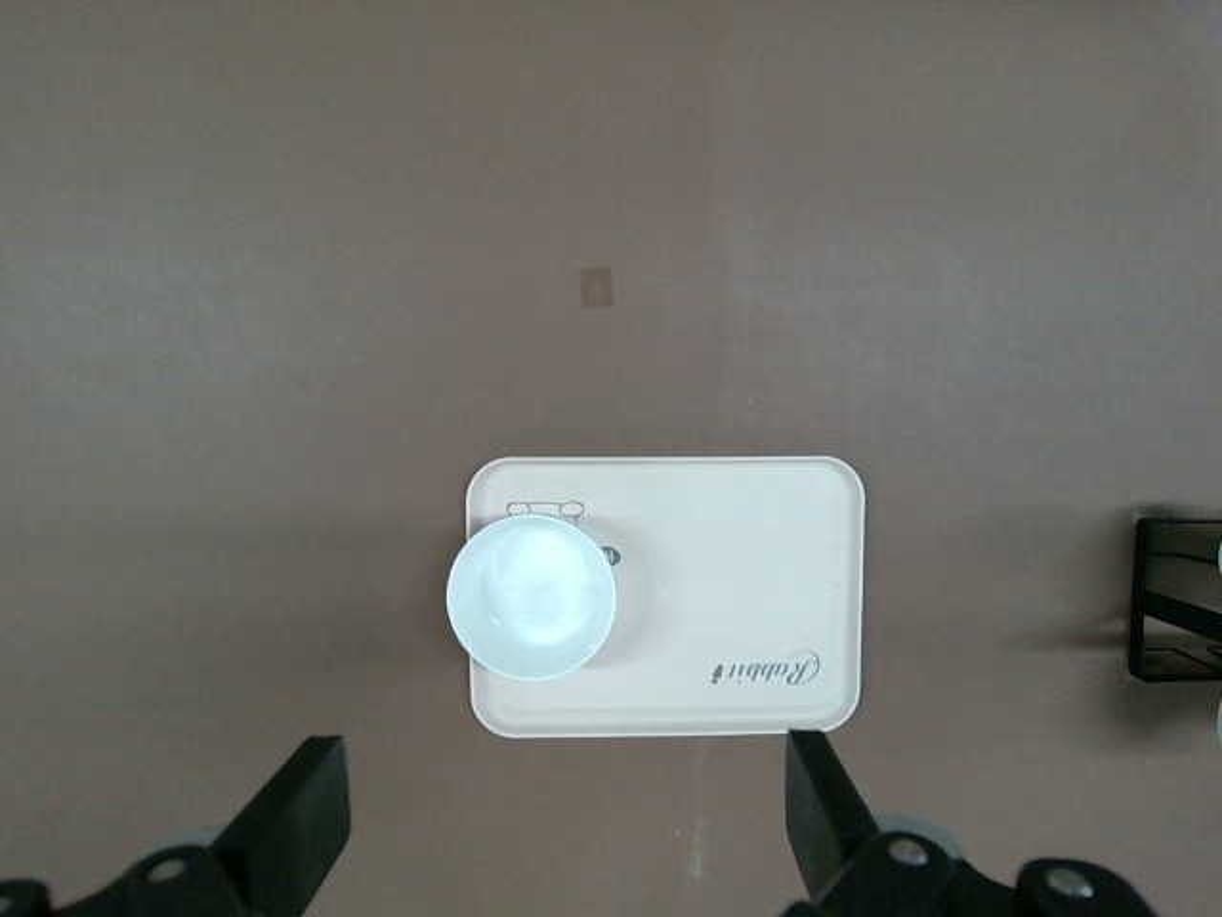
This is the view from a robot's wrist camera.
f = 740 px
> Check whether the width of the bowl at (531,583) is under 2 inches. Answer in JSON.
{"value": false}
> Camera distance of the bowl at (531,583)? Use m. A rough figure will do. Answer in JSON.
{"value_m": 0.56}
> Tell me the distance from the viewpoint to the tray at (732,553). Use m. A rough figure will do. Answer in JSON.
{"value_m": 0.58}
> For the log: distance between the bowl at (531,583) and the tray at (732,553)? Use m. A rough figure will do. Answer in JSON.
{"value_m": 0.16}
